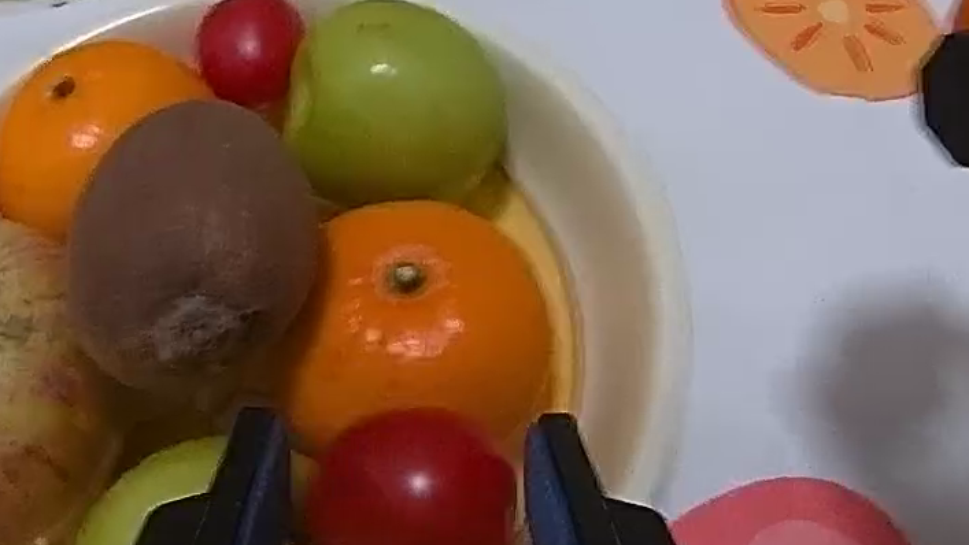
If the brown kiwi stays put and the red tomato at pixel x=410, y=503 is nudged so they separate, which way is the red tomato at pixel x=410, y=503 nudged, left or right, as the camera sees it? right
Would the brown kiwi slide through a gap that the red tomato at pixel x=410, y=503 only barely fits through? no
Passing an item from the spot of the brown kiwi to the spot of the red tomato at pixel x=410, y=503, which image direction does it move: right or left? right
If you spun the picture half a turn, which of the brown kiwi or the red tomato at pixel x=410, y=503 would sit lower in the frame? the brown kiwi
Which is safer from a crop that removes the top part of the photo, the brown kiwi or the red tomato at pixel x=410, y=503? the red tomato
